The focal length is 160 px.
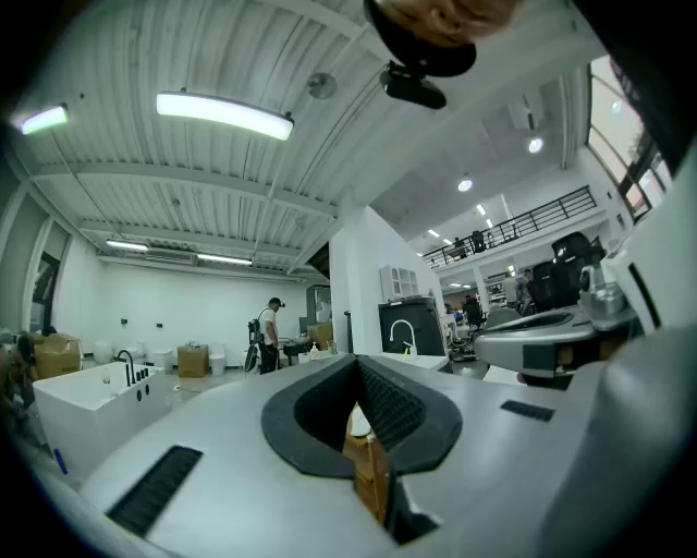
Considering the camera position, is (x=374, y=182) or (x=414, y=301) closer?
(x=414, y=301)

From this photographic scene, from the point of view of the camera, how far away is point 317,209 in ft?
7.125

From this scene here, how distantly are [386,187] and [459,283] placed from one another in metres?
5.812

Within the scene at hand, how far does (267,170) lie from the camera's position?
63.57 inches

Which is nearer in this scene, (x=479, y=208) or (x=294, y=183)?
(x=294, y=183)

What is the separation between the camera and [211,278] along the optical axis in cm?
350.9

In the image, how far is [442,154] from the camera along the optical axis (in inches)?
147.10

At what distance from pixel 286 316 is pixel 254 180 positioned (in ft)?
12.040

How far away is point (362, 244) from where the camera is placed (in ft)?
6.154

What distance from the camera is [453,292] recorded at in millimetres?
6018

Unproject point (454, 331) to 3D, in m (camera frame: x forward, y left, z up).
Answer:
(4.570, -3.259, -1.731)

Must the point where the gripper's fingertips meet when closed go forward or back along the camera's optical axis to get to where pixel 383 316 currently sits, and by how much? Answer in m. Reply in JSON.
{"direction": "forward", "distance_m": 1.677}

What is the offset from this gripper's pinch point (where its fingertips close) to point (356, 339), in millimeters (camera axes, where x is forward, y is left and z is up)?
(1525, -45, -591)

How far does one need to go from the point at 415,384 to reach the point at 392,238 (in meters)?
4.018

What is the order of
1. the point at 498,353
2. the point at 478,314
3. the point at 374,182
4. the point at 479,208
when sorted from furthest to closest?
the point at 479,208
the point at 478,314
the point at 374,182
the point at 498,353

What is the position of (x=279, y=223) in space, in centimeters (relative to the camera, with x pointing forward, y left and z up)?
(264.8, 125.2, 92.6)

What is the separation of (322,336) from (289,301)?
262.3 centimetres

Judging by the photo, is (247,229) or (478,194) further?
(478,194)

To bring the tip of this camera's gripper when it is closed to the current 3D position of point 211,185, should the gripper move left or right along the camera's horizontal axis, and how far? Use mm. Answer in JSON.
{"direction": "left", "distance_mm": 1610}

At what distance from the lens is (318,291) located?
3.352 m

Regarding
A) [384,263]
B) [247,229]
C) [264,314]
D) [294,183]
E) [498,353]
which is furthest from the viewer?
[384,263]

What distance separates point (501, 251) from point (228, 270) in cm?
822.3

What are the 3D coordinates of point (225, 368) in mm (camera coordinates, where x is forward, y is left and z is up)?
(3167, 3098, -2268)

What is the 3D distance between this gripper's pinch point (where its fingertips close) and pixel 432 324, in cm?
167.7

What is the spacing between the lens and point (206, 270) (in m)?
3.214

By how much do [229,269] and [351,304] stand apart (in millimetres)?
3665

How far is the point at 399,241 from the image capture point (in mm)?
3996
